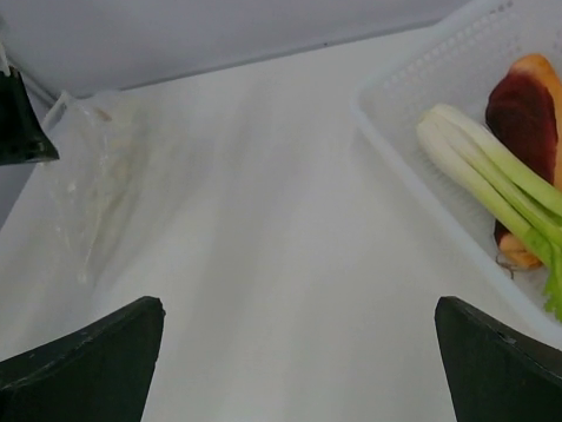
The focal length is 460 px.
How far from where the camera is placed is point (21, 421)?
75 mm

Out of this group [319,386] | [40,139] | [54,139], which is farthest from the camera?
[54,139]

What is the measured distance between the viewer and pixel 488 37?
1.641 ft

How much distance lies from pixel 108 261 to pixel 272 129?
302mm

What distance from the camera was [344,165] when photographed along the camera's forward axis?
580 millimetres

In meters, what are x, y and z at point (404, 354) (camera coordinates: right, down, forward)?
(0.117, 0.135, 0.423)

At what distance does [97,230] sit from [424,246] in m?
0.50

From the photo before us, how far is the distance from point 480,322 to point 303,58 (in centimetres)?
68.0

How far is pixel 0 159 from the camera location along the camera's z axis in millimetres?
521

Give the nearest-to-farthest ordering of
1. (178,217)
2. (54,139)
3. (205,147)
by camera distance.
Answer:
(178,217) → (205,147) → (54,139)

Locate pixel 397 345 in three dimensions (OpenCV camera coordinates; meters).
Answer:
(0.112, 0.129, 0.429)

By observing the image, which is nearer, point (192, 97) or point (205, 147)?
point (205, 147)

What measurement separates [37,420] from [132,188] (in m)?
0.69

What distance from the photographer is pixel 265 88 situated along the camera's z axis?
735 mm

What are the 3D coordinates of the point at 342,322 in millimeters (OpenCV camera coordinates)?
(63, 115, 468)

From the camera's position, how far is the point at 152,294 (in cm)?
60.2

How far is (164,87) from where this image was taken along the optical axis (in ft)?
2.84

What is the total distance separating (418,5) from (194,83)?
39.2 centimetres

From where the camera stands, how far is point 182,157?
28.74 inches

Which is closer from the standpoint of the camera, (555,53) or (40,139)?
(555,53)

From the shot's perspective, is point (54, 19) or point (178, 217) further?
point (54, 19)

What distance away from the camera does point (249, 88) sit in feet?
2.47

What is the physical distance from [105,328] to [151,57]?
0.84m
